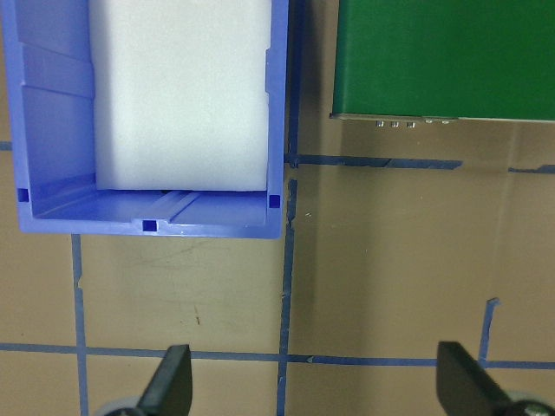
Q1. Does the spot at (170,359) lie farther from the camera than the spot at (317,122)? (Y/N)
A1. N

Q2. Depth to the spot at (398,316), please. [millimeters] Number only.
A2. 471

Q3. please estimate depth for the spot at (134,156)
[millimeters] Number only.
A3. 404

